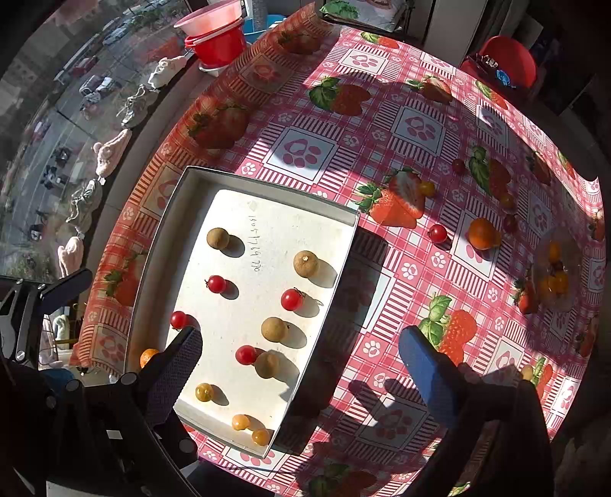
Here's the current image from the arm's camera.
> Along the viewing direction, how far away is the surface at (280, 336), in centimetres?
22.0
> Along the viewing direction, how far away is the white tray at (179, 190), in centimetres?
24.6
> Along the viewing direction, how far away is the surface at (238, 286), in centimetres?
24.9
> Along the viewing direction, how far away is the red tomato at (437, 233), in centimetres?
22.4
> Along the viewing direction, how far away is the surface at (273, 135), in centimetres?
27.7
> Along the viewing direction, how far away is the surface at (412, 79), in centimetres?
27.4
